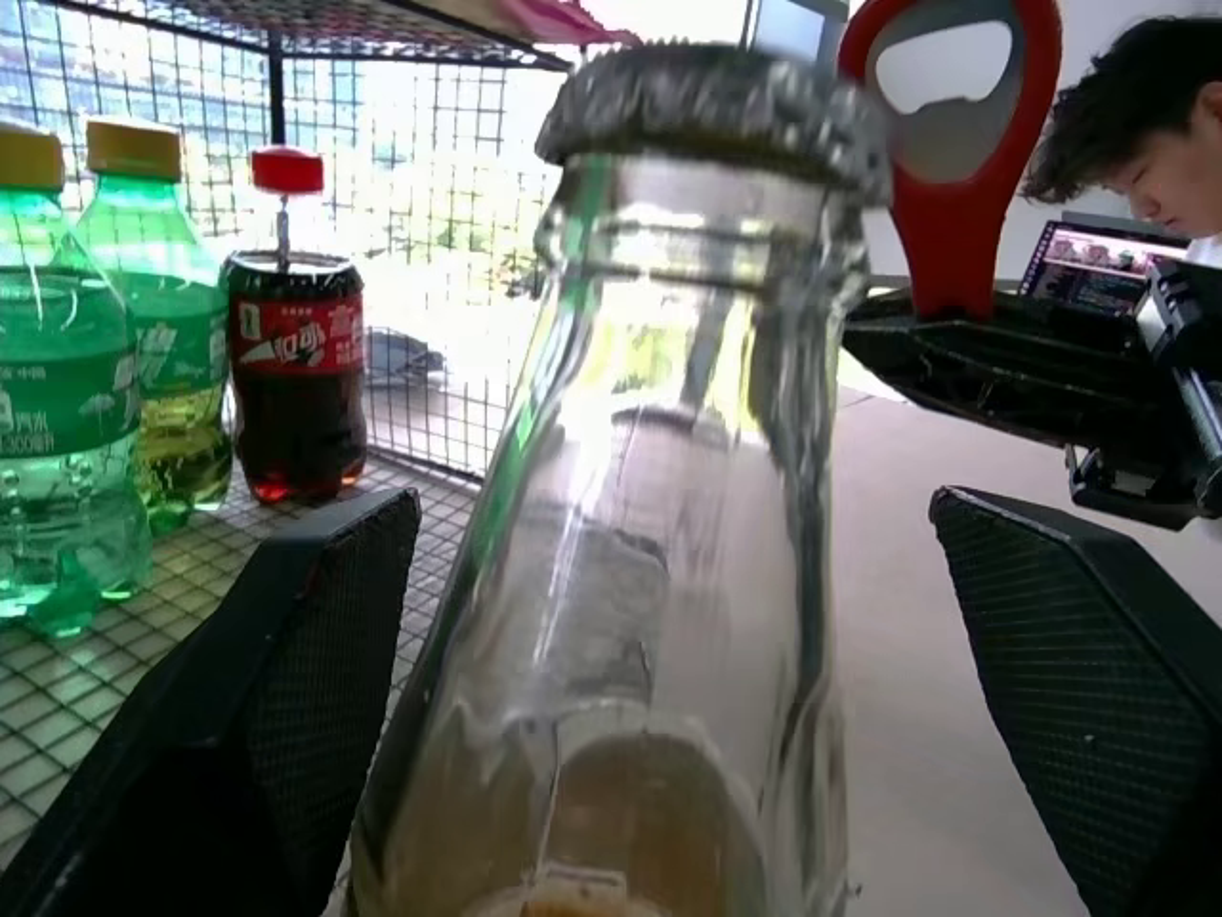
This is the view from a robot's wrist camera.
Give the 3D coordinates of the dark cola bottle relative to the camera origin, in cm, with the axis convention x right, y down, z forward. [-13.5, -7.0, 31.9]
